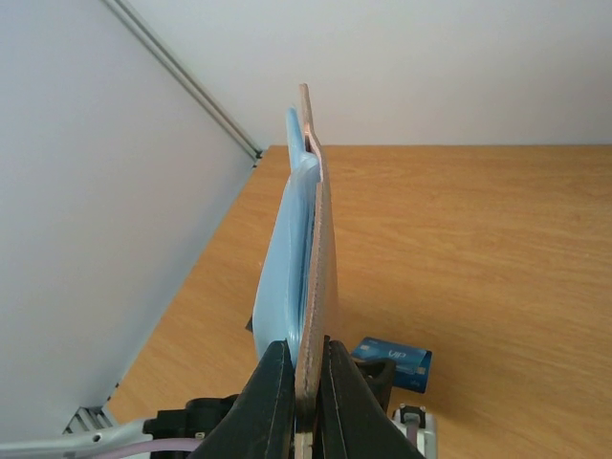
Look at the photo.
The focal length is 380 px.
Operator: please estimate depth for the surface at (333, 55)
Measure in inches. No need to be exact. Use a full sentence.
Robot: The camera is separated from the surface at (333, 55) by 24 in.
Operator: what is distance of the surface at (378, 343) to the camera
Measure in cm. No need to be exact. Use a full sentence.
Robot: The surface at (378, 343) is at a depth of 52 cm.
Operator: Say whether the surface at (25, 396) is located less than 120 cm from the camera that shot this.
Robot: yes
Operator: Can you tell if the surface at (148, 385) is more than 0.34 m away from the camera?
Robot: yes
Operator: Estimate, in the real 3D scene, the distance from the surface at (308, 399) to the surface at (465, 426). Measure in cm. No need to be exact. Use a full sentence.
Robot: A straight line from the surface at (308, 399) to the surface at (465, 426) would be 43 cm long.
